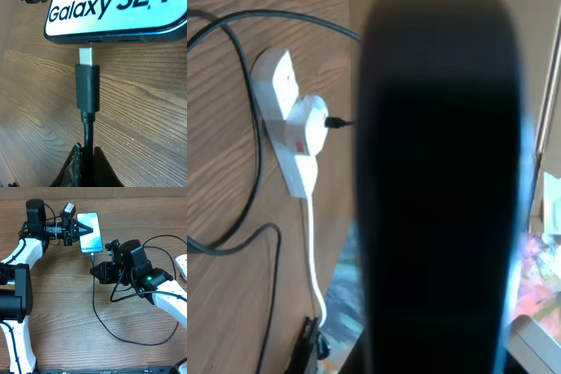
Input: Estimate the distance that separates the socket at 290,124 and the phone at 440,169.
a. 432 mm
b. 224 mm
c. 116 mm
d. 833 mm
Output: a.
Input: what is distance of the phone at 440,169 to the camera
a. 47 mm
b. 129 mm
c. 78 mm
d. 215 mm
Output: a.
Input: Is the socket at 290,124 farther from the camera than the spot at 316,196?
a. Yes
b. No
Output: b.
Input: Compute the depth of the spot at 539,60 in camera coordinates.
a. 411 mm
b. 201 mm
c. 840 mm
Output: c.
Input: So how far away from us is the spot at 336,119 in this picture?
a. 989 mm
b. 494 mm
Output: b.
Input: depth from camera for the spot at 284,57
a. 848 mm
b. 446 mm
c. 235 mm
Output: b.
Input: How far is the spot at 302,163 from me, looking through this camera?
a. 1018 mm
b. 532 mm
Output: b.
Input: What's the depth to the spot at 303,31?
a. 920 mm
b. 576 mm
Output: b.
